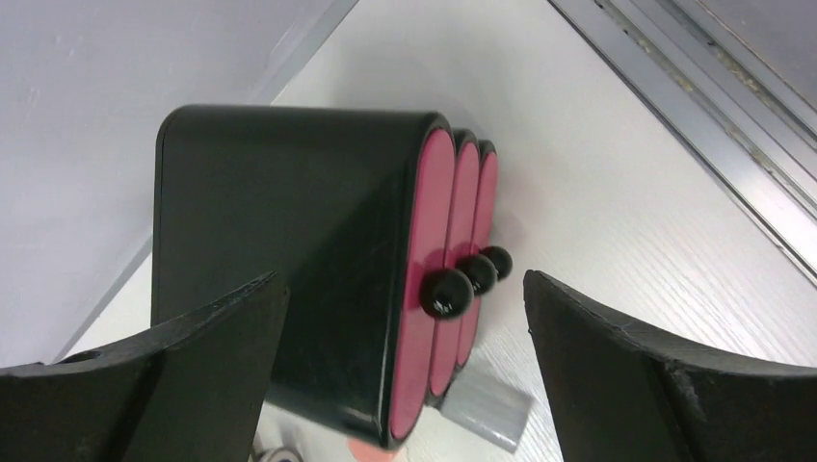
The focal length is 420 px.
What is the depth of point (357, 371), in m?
0.23
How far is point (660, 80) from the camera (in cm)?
32.3
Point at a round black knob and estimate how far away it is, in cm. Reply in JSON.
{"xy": [446, 291], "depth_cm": 22.7}
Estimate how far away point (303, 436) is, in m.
0.48
